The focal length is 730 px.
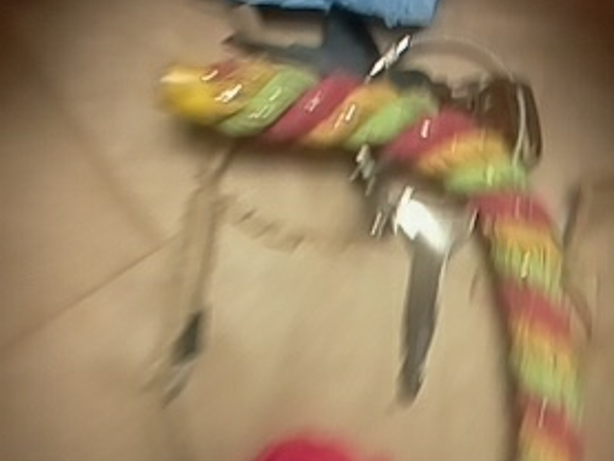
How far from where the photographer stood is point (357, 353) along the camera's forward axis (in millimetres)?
209

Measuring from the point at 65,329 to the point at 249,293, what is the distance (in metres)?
0.051

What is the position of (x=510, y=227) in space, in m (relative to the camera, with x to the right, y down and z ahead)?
(0.057, -0.002, 0.207)

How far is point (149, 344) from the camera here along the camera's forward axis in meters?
0.206

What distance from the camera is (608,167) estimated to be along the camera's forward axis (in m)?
0.220

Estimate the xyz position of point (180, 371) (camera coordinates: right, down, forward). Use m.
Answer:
(-0.036, 0.039, 0.206)

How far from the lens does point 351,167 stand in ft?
0.710

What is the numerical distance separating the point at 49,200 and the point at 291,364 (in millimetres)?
80

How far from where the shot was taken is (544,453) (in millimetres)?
199

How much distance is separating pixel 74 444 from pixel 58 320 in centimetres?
3.5

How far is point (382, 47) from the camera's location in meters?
0.223

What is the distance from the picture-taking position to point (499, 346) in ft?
0.692

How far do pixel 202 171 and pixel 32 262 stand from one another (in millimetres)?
53

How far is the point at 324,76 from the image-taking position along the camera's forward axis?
8.09 inches

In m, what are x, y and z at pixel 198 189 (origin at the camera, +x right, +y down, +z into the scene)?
(-0.031, -0.012, 0.213)

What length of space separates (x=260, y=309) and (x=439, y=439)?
65 mm

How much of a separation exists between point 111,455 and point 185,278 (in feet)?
0.175

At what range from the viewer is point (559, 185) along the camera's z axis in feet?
0.718
